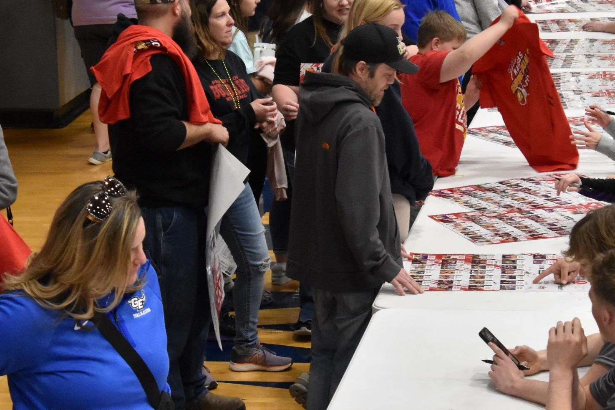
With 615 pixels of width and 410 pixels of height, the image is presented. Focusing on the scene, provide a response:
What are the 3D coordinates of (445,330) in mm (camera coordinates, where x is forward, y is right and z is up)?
(3827, 425, -388)

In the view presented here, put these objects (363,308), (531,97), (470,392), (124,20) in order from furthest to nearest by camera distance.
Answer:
(124,20) → (531,97) → (363,308) → (470,392)

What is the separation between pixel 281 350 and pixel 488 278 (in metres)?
1.61

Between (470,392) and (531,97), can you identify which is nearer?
(470,392)

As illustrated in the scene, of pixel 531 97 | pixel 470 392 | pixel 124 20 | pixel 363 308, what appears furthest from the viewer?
pixel 124 20

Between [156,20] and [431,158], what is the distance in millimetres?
1449

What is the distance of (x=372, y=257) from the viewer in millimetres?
3899

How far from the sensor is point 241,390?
17.1 ft

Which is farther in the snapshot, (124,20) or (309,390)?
(124,20)

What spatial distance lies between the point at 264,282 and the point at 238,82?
1.44 metres

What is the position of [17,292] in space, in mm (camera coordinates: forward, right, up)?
(2677, -628, -189)

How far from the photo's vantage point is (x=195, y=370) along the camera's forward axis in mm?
4799

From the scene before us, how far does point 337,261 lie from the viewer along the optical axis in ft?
13.2

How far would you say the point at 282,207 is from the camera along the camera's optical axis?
5614 mm

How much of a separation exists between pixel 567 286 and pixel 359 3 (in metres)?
1.29

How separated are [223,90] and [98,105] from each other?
55 centimetres

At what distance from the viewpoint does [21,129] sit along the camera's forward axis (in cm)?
910

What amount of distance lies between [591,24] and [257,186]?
3209mm

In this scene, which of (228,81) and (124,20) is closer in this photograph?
(228,81)

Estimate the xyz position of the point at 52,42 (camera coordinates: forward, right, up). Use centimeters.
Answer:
(880, -182, 116)

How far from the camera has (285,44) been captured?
17.1ft

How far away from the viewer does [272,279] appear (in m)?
6.21

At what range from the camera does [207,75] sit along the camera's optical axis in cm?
461
